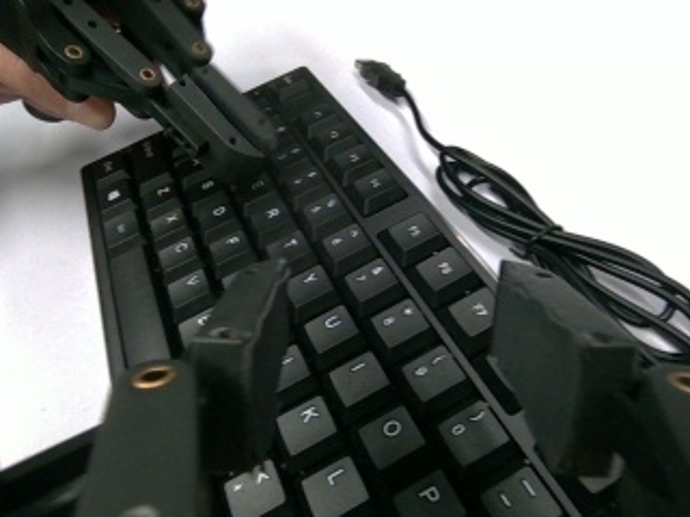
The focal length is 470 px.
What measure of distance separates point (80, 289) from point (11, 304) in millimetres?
32

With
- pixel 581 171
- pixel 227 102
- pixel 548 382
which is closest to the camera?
pixel 548 382

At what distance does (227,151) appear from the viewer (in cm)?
17.1

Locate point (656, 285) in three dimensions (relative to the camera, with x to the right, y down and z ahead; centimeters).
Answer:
(10.0, 0.9, 14.9)

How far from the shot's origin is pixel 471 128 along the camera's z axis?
0.227 metres

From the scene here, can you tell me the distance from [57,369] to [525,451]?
0.555 ft

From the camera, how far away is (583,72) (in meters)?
0.238

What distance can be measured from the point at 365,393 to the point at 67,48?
14.8 centimetres

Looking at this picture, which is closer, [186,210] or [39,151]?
[186,210]

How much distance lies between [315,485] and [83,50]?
0.157 m

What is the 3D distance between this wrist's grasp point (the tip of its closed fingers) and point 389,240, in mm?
56

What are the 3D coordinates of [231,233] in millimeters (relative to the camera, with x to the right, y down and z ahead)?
(-44, -10, 183)

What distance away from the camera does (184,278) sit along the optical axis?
17.3cm

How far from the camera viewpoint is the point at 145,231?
0.199m

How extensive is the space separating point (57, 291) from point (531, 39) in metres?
0.276

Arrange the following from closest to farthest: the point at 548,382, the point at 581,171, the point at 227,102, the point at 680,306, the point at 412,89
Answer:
the point at 548,382
the point at 680,306
the point at 227,102
the point at 581,171
the point at 412,89

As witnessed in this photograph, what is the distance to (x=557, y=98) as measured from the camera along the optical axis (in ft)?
0.752

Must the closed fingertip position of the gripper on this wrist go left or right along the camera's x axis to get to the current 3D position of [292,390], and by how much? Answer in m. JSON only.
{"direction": "left", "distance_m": 0.024}

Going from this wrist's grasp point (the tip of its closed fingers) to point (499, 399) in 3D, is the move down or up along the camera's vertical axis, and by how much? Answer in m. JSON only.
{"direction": "down", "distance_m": 0.032}

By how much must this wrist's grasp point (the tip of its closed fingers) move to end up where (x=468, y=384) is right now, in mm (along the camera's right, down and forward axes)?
(26, 28, 17)

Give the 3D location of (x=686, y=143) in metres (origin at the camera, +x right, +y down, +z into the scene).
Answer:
(0.145, -0.049, 0.198)

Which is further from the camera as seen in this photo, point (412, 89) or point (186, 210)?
point (412, 89)

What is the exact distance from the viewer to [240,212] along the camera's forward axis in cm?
19.3

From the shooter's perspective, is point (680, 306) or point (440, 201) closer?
point (680, 306)

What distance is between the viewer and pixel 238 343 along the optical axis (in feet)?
0.222

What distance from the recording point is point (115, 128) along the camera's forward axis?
274 mm

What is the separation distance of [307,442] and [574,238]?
113 millimetres
